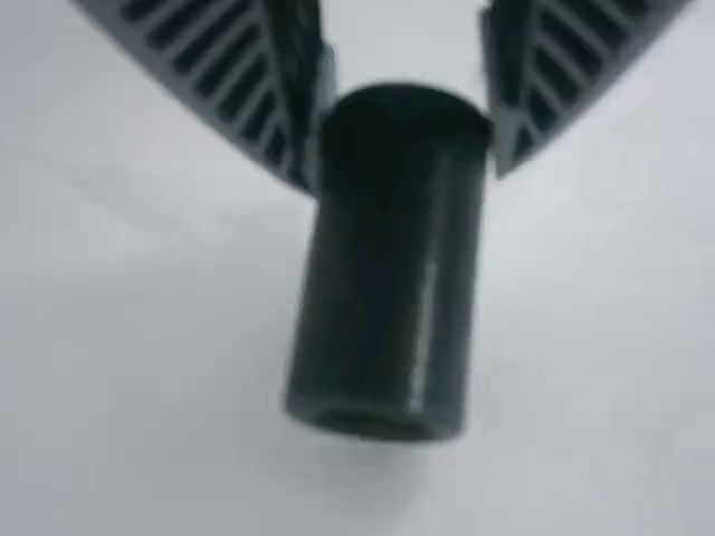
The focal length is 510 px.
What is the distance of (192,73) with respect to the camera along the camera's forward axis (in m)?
0.077

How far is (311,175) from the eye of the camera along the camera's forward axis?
11.1cm

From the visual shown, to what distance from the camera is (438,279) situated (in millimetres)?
94

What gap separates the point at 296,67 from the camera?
92mm

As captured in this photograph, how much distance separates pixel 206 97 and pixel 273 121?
0.016 metres

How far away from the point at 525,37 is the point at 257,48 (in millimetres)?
43

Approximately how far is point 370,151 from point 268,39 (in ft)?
0.092

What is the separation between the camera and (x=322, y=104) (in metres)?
0.103

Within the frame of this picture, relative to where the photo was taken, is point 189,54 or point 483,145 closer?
point 189,54

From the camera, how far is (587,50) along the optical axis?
7.8cm

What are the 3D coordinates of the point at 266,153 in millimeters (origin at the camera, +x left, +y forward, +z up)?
(16, 98, 21)

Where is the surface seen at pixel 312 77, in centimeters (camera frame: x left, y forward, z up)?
(0.7, 9.7, 3.5)

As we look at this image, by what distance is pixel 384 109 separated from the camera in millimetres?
100

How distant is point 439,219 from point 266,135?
1.44 inches

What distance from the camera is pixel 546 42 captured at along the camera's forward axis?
0.079 meters

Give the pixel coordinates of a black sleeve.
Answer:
[385,280]
